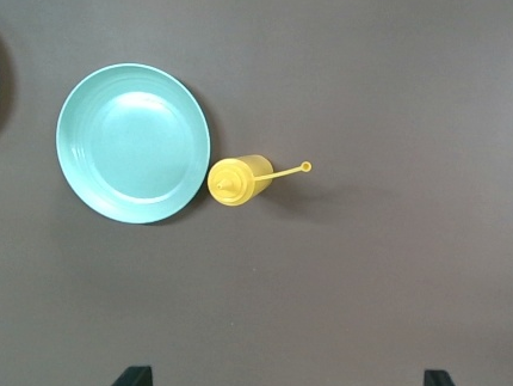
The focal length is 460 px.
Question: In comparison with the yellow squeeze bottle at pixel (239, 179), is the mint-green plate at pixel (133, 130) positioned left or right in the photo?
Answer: left

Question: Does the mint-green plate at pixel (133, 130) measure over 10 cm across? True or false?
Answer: True

